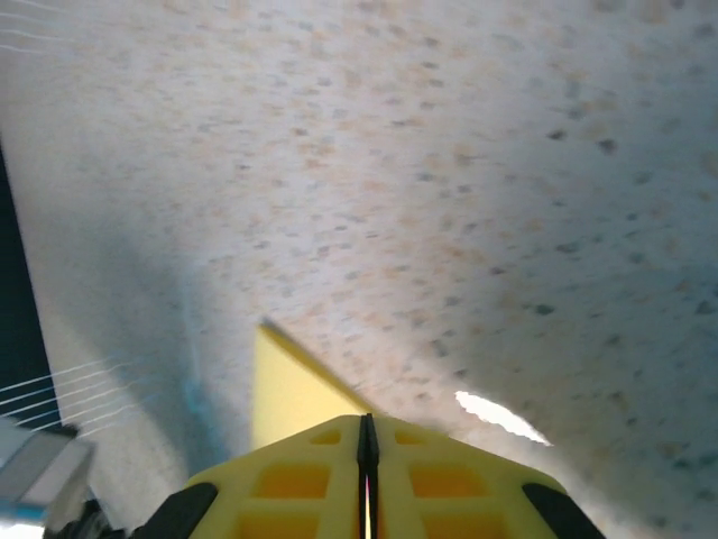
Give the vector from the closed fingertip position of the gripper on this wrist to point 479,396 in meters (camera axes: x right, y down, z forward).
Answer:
(0.026, -0.007, 0.006)

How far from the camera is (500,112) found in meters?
0.083

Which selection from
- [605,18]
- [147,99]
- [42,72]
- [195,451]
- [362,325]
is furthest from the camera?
[42,72]

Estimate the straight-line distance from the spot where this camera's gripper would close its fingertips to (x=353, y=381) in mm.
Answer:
38

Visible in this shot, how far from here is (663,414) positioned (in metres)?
0.073

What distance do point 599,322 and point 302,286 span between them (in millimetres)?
87

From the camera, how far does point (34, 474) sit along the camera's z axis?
0.152 metres

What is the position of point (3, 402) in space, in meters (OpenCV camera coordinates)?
(-0.471, 0.169, 0.574)

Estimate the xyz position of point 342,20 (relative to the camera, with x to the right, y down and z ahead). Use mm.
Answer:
(-4, -61, 106)

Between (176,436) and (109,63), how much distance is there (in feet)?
0.680

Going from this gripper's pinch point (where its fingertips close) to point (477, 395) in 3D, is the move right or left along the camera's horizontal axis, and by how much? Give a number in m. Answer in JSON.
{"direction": "right", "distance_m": 0.025}

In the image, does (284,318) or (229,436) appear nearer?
(284,318)

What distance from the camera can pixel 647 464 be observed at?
0.251 feet

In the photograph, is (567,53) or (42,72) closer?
(567,53)

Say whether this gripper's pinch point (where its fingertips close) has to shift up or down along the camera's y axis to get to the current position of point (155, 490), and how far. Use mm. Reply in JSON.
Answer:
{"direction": "down", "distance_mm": 124}

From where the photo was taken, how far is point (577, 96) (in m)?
0.073

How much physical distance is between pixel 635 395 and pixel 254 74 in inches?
5.13

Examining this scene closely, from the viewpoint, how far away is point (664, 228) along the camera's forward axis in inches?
2.67

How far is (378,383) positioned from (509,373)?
41 millimetres

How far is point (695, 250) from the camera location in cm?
6.6

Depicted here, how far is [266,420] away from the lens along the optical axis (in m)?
0.174

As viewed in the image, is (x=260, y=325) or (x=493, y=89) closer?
(x=493, y=89)

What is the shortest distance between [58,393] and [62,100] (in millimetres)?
450

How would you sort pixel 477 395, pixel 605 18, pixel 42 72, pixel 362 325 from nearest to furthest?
pixel 605 18 < pixel 477 395 < pixel 362 325 < pixel 42 72

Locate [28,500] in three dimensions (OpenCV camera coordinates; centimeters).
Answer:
(-10.9, 7.4, 14.3)

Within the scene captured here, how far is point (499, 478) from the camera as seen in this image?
6.3cm

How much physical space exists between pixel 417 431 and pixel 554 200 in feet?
0.160
